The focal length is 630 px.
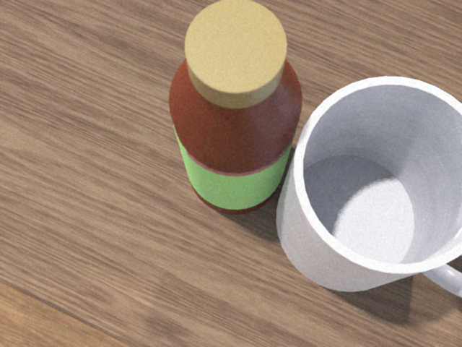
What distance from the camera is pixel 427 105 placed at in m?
0.238

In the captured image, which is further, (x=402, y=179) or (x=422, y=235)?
(x=402, y=179)

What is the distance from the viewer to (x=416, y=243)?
298 mm

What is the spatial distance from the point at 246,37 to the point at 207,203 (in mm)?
139

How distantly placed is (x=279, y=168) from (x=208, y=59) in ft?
0.281

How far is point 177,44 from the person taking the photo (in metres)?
0.342

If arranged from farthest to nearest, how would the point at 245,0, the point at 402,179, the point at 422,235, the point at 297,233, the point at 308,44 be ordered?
the point at 308,44 → the point at 402,179 → the point at 422,235 → the point at 297,233 → the point at 245,0

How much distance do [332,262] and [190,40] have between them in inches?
3.99

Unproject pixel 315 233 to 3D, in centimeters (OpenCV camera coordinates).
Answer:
(3.0, 2.1, 22.0)

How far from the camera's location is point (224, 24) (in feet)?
0.612

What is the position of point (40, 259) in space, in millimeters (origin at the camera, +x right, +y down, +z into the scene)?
(-95, 43, 314)

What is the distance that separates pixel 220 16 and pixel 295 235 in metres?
0.106

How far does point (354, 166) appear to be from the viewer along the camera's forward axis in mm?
320

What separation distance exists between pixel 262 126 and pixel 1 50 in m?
0.196

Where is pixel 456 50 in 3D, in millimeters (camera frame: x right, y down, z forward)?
(121, -66, 340)

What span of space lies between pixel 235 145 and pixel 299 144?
0.025 metres

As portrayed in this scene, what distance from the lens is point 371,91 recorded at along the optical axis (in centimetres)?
23.5

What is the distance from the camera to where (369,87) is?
0.231m

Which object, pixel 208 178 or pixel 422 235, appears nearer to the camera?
pixel 208 178

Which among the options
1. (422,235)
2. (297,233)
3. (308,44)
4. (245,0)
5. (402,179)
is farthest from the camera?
(308,44)

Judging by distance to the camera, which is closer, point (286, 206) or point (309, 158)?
point (286, 206)

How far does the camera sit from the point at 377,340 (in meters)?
0.303

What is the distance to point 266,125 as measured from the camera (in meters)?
0.209
